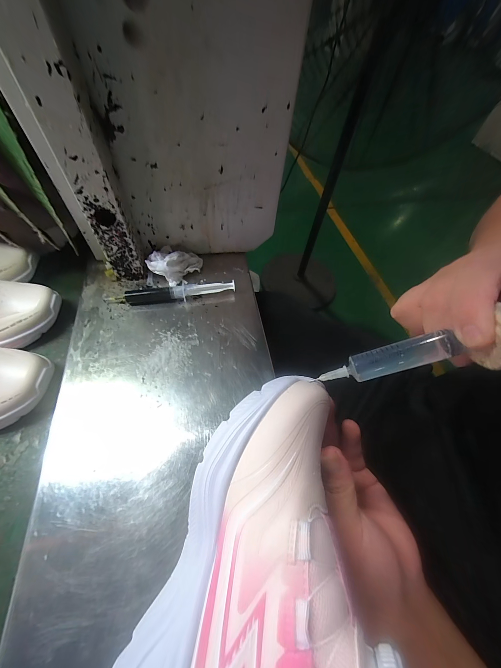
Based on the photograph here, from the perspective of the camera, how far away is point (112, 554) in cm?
20.3

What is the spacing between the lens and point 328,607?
0.11 metres

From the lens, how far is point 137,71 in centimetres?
21.8

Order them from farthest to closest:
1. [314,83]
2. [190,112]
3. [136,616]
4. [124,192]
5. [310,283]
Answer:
[310,283] → [314,83] → [124,192] → [190,112] → [136,616]

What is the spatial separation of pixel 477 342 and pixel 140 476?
0.896 ft

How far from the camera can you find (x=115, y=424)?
0.26 meters

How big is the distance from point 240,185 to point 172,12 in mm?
145

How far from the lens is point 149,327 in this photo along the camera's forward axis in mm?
321

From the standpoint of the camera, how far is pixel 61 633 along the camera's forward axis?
17.9 centimetres

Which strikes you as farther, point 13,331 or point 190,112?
point 13,331

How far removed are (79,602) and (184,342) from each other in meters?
0.23

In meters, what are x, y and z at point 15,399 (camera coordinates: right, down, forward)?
(-0.238, 0.066, 0.254)

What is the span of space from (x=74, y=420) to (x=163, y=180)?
0.933 ft

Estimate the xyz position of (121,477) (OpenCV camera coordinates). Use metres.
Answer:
(-0.119, 0.133, 0.232)

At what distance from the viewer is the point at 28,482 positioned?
24.9 centimetres

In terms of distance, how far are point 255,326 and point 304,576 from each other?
0.25 m

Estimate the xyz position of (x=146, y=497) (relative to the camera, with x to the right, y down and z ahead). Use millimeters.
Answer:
(-94, 147, 225)

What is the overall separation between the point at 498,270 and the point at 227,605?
0.704 feet

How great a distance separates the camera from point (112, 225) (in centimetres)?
29.1

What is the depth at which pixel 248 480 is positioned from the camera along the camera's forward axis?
13.7 cm

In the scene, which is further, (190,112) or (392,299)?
(392,299)

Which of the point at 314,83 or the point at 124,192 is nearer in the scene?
the point at 124,192

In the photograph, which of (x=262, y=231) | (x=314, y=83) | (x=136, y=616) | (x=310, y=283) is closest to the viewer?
(x=136, y=616)
